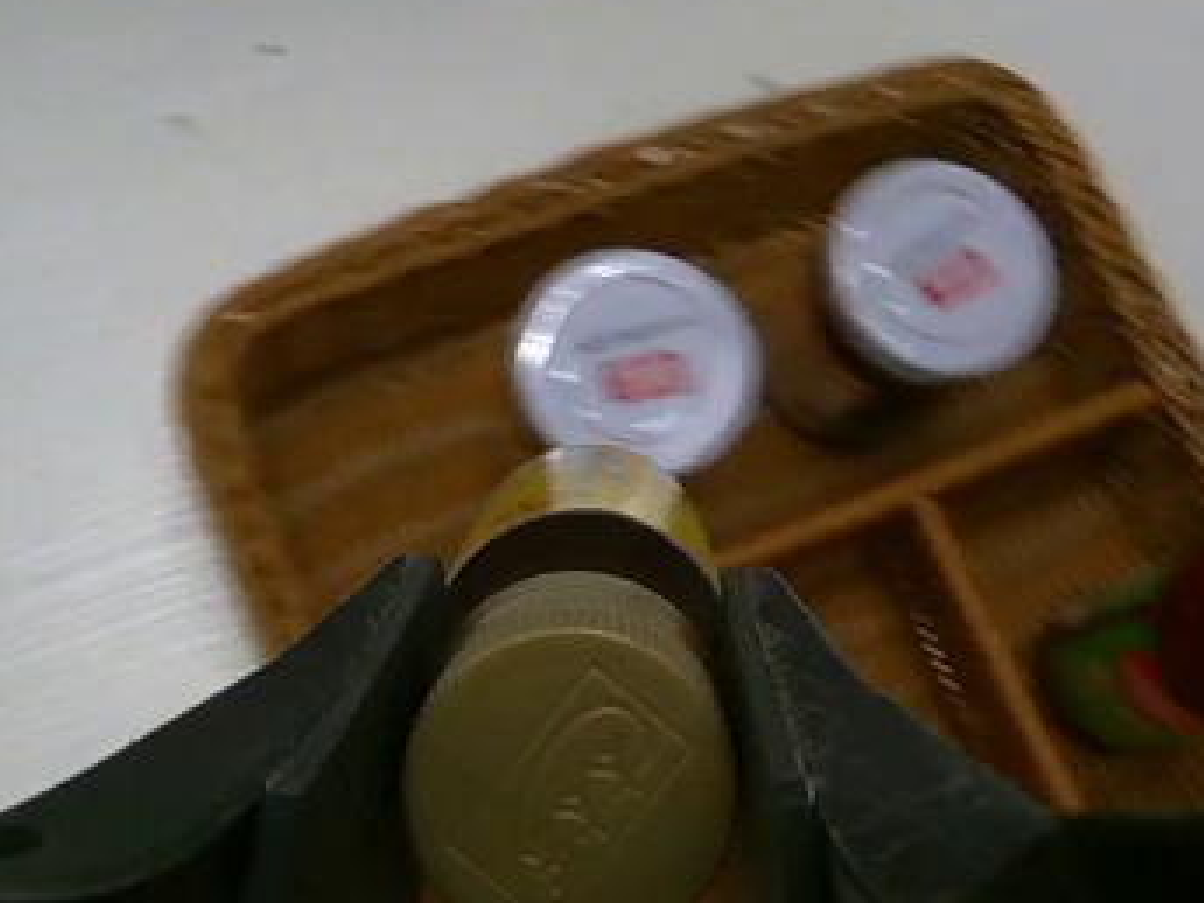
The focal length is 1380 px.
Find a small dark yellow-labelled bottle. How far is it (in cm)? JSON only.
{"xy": [568, 785], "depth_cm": 11.2}
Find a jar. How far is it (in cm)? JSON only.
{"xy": [932, 285], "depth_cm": 37.5}
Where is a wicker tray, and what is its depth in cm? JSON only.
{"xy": [351, 411], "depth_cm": 43.6}
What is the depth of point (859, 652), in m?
0.44
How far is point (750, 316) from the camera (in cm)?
46.8
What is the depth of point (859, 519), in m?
0.40
